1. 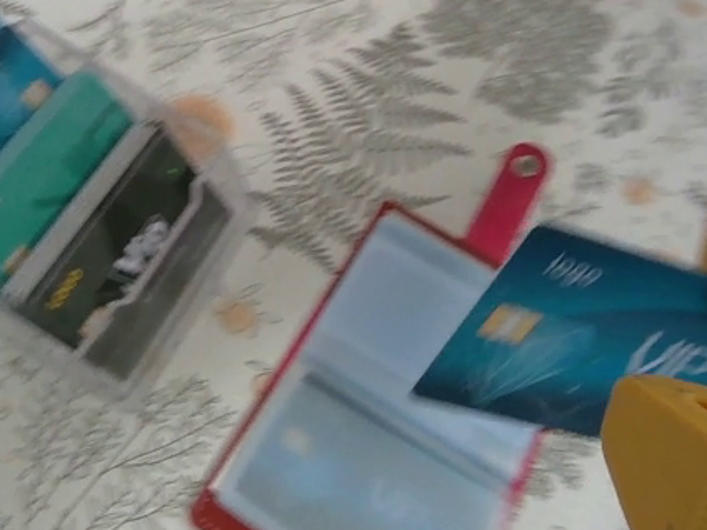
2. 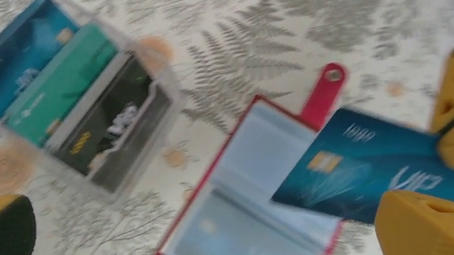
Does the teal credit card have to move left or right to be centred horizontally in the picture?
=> left
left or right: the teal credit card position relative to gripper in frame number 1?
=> right
